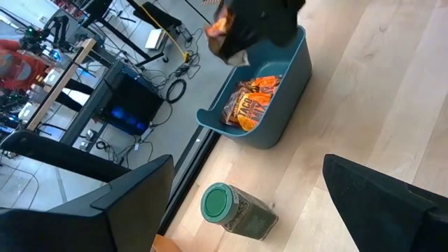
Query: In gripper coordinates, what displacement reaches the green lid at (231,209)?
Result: 0.4 cm left / 10.9 cm down / 10.1 cm forward
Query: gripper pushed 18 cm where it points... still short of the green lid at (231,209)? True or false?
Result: False
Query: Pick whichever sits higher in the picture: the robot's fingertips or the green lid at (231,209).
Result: The robot's fingertips
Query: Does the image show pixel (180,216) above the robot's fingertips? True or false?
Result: False
